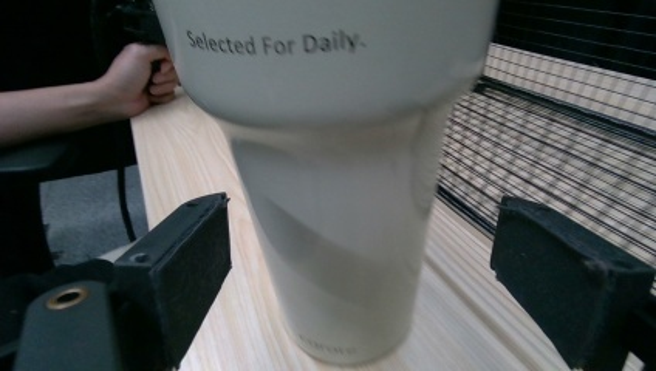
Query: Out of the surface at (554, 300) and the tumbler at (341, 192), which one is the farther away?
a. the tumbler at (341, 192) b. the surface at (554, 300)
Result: a
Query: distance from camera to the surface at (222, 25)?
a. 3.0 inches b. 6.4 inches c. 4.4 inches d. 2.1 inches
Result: a
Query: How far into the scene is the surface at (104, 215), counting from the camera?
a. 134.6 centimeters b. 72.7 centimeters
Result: a
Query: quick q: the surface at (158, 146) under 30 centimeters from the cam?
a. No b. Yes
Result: a
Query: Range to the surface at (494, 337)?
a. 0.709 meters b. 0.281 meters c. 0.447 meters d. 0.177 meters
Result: d
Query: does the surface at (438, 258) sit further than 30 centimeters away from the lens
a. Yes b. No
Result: b
